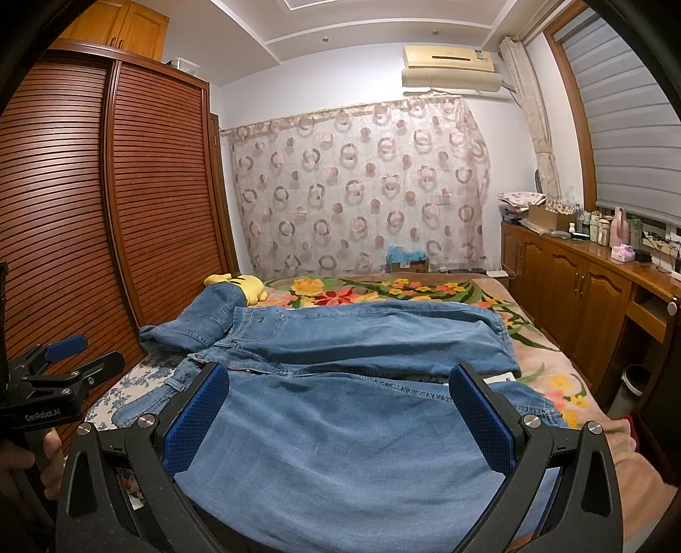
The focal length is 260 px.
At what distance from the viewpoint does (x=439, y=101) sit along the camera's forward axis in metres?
1.668

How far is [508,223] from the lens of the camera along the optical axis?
1.876 meters

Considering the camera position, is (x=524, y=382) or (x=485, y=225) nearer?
(x=524, y=382)

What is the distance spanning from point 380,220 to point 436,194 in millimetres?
524

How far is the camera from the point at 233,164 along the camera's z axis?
6.922ft

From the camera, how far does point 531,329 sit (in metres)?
0.831

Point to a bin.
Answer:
[634,383]

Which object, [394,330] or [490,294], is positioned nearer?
[394,330]

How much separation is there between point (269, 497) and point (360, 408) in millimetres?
154

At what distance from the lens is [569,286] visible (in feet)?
3.647

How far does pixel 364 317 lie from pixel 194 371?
0.326 m

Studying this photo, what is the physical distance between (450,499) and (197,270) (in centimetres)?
135.5

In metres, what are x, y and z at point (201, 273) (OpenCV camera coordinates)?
(-0.717, -0.088, 1.236)

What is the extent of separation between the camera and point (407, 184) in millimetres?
2007

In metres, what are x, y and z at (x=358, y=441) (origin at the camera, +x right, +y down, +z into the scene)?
(0.018, 0.162, 0.254)

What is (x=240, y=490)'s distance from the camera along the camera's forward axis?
0.620ft

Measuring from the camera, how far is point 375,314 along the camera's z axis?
52.8cm

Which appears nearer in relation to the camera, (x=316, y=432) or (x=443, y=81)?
(x=316, y=432)
